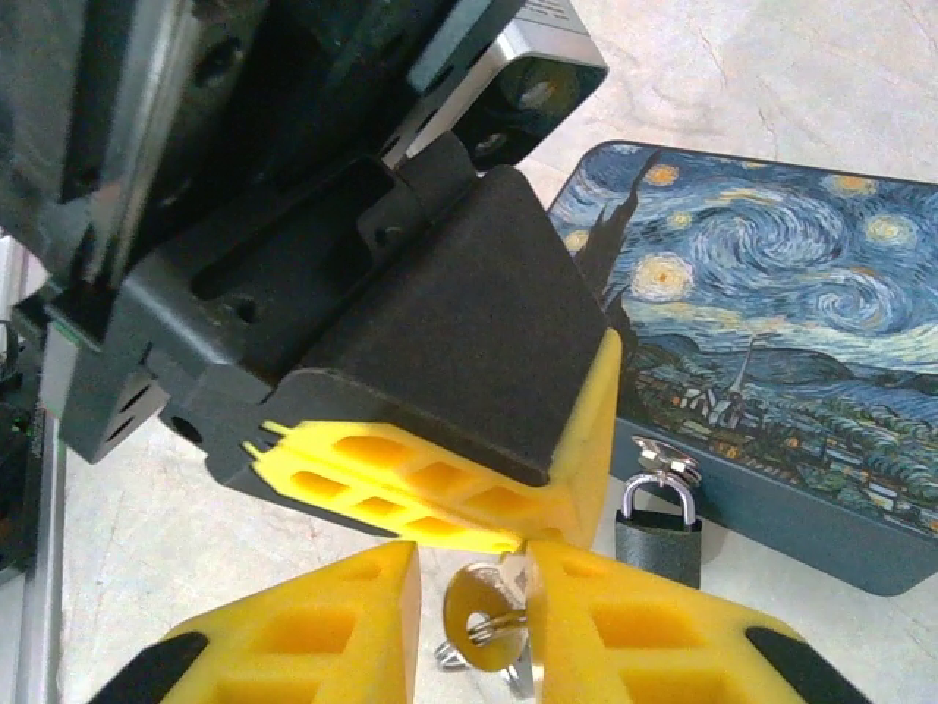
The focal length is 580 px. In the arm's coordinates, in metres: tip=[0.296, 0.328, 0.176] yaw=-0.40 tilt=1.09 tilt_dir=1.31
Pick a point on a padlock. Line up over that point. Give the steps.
Padlock: at (658, 541)
Going straight down, the gripper lands at: (553, 650)
Error right in the image ≈ 0.037 m
Error up in the image ≈ 0.042 m
Image right, in the arm's axes = (cos(yaw), sin(yaw)) = (cos(-0.40), sin(-0.40)) = (0.921, -0.389)
Image up, in the arm's axes = (-sin(yaw), cos(yaw)) = (0.389, 0.921)
Move = error right × image right + error up × image up = 0.037 × (0.921, -0.389) + 0.042 × (0.389, 0.921) = (0.050, 0.024) m
Target = tip + move = (0.296, 0.328) + (0.050, 0.024) = (0.346, 0.352) m
Distance to move = √(0.050² + 0.024²) = 0.055 m
Already lined up (within 0.02 m)? 0.055 ≥ 0.02, so no
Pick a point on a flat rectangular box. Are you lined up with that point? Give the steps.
Flat rectangular box: at (762, 324)
Going straight down, the gripper lands at: (553, 650)
Error right in the image ≈ 0.081 m
Error up in the image ≈ 0.095 m
Image right, in the arm's axes = (cos(yaw), sin(yaw)) = (cos(-0.40), sin(-0.40)) = (0.921, -0.389)
Image up, in the arm's axes = (-sin(yaw), cos(yaw)) = (0.389, 0.921)
Move = error right × image right + error up × image up = 0.081 × (0.921, -0.389) + 0.095 × (0.389, 0.921) = (0.112, 0.056) m
Target = tip + move = (0.296, 0.328) + (0.112, 0.056) = (0.408, 0.384) m
Distance to move = √(0.112² + 0.056²) = 0.125 m
Lined up (within 0.02 m)? 0.125 ≥ 0.02, so no
